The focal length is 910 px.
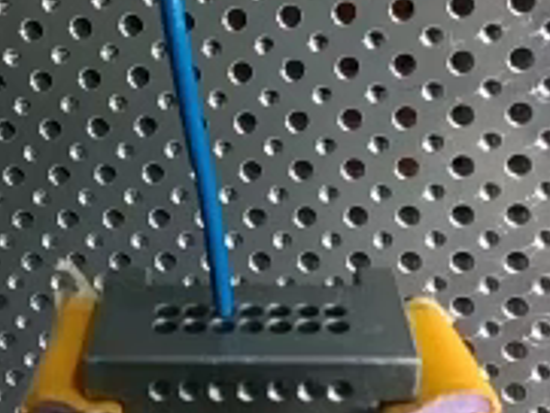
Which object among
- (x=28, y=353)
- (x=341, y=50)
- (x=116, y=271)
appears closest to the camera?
(x=341, y=50)

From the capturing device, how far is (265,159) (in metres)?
0.355

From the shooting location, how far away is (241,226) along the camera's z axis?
36.9cm

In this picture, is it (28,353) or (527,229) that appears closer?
(527,229)

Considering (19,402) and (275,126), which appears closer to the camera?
(275,126)

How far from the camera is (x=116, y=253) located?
15.11 inches

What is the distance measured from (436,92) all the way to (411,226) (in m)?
0.054

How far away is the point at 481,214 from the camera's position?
13.83 inches

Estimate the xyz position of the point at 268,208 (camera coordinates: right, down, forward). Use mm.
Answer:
(-2, 1, 363)

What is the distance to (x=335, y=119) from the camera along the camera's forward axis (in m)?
0.344

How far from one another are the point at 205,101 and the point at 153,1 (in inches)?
1.65

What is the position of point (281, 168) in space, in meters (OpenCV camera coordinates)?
(0.002, -0.015, 0.356)

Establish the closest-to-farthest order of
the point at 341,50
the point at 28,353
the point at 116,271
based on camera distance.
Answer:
the point at 341,50
the point at 116,271
the point at 28,353

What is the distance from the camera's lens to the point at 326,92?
34.4 cm

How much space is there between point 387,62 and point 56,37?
12.6cm

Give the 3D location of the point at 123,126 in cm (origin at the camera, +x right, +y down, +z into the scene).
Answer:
(-6.0, -3.2, 35.8)

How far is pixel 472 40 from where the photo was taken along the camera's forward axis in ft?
1.064

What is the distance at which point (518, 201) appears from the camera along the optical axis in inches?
13.67

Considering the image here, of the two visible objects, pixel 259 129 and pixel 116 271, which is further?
pixel 116 271

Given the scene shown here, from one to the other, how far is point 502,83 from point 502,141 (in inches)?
0.86

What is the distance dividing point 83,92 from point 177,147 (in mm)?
43

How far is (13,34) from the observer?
0.348 m

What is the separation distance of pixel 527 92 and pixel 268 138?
95mm
